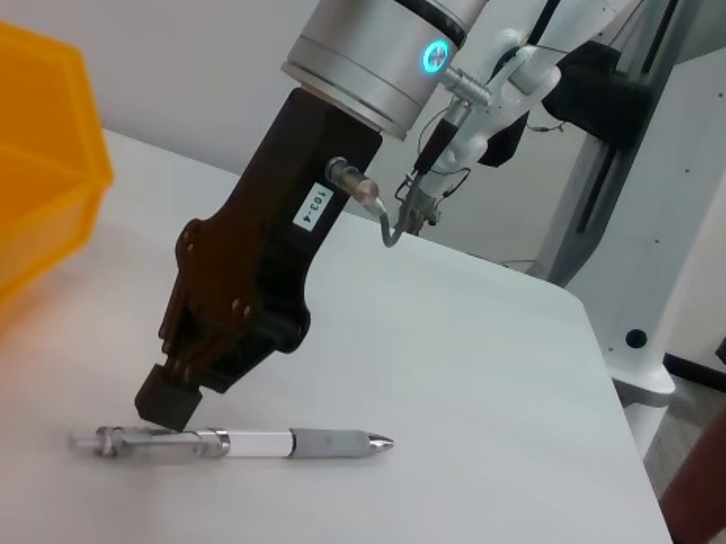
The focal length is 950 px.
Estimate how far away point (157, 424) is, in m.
0.409
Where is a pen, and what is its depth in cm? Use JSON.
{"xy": [113, 441], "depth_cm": 38.4}
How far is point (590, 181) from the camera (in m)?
2.027
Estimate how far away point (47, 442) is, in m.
0.374
